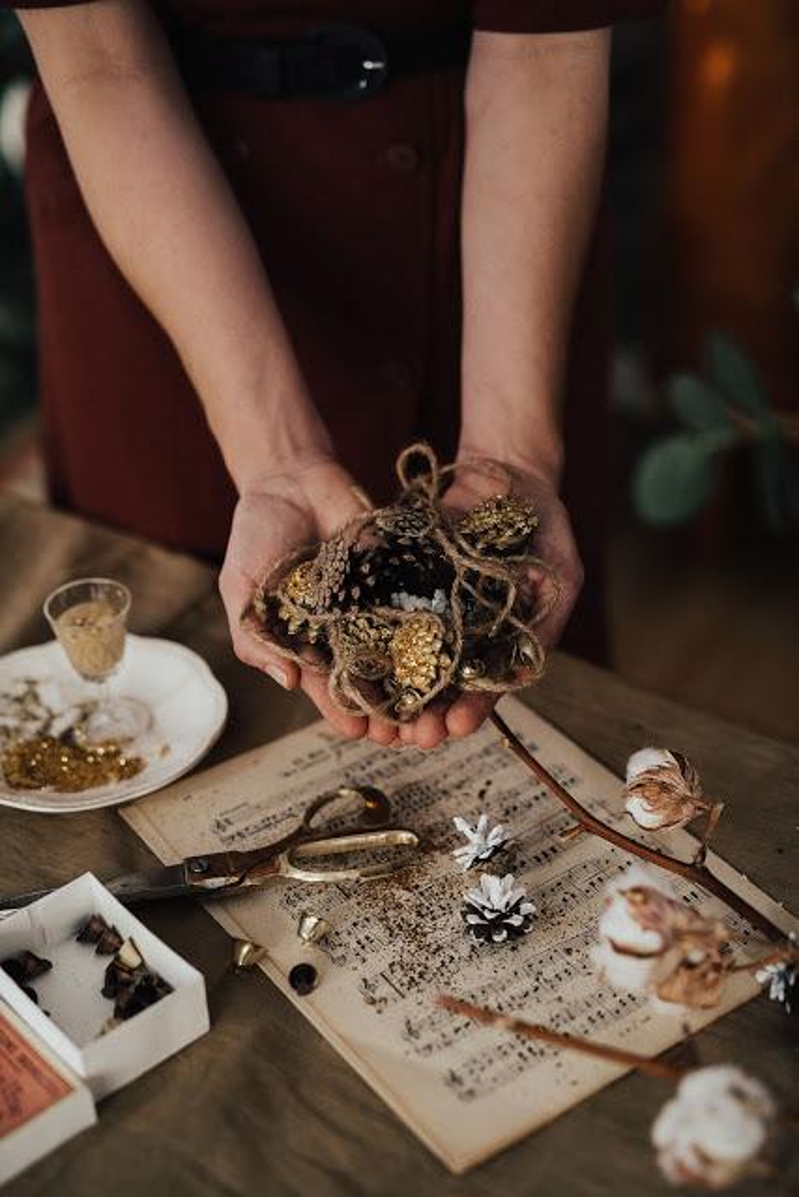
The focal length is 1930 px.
(1) Let me know the depth of the small pine cone at pixel [498, 524]. Use centimeters.
Solution: 108.6 cm.
(2) Is the gap between the camera and the belt buckle at pixel [367, 58] smaller than 160 cm? Reply YES or NO.
Solution: YES.
(3) What is the distance between the camera and the wooden stick at pixel [633, 846] in centimeters?
Solution: 97.0 cm.
(4) how far apart the small pine cone at pixel [498, 524] and the belt buckle at pixel [367, 58]
Use centimeters.
Solution: 36.0 cm.
(5) Depth reading at the glass cup at pixel [98, 651] in centimeters?
Solution: 114.0 cm.
(6) I want to know how far the glass cup at pixel [98, 651] is from the wooden stick at pixel [633, 846]. Use centimeters.
Solution: 35.3 cm.
(7) Need depth of pixel [268, 461] from the camera. Use centimeters.
Solution: 118.2 cm.
(8) Checking: how far is pixel [618, 702] from my camera right now in centimeters?
Solution: 115.6 cm.
